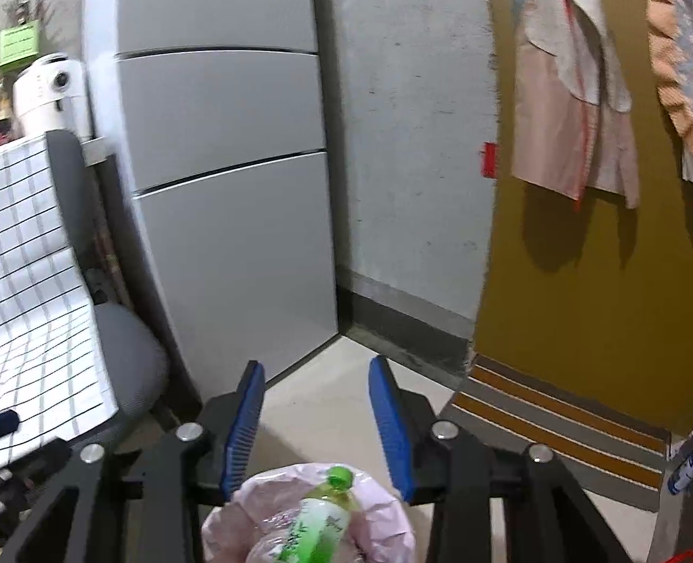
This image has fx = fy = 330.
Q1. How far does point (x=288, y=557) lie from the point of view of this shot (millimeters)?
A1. 249 mm

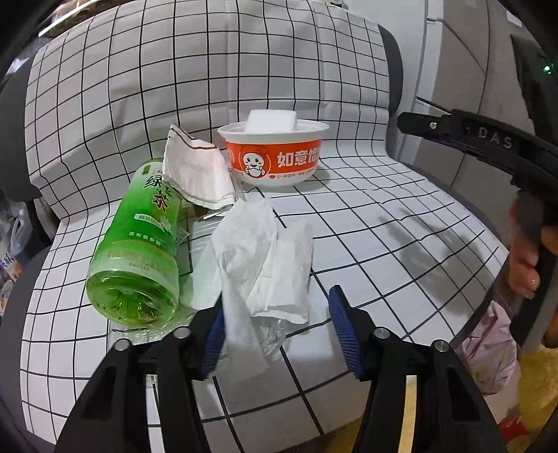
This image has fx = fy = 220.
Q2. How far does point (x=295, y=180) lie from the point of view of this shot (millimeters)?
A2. 250 mm

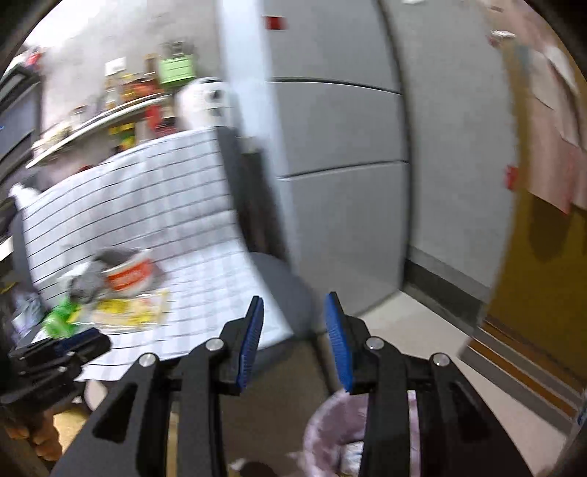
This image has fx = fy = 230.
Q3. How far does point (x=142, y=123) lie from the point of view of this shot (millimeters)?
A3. 671 mm

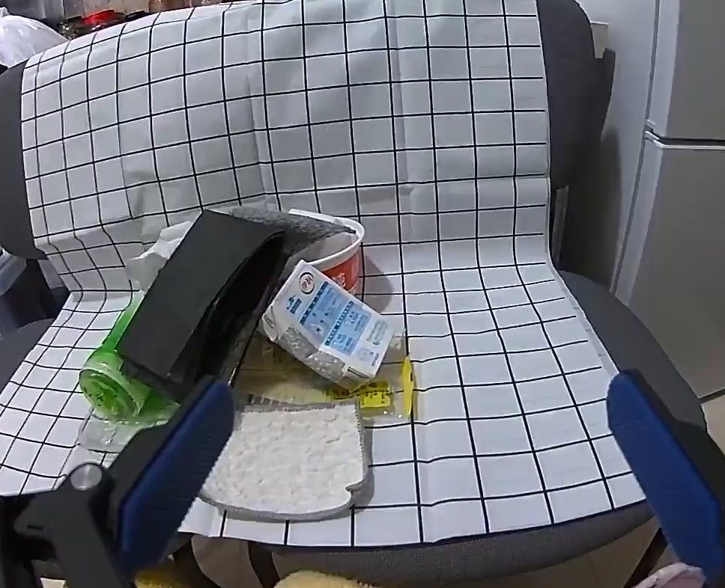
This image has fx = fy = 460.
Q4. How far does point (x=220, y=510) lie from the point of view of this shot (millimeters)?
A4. 304 mm

